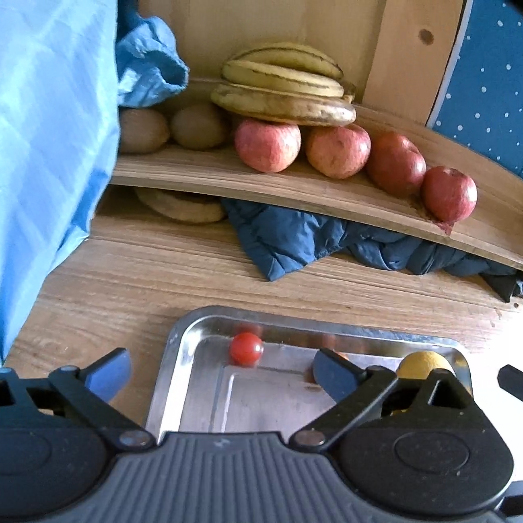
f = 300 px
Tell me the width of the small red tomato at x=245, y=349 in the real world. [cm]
2.6 cm
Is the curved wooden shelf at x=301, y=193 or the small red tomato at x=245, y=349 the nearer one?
the small red tomato
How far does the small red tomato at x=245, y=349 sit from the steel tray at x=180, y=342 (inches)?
2.0 in
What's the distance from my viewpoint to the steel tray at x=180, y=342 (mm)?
224 mm
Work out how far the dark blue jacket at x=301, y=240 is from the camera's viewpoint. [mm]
278 mm
